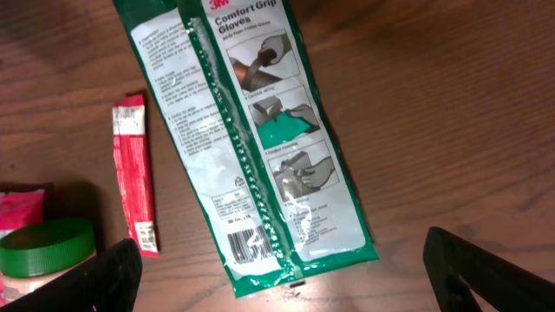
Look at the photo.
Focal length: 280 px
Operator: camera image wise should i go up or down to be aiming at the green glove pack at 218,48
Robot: To be aimed dead at the green glove pack, I should move in my camera view up.
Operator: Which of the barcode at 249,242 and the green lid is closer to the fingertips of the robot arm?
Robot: Given the barcode at 249,242 and the green lid, the closer one to the gripper is the barcode.
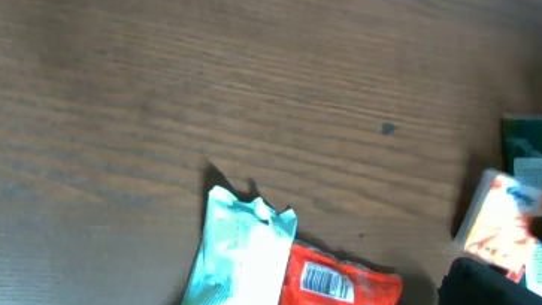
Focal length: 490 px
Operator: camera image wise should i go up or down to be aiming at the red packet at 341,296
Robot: To be aimed dead at the red packet at 341,296, I should move in my camera view down.
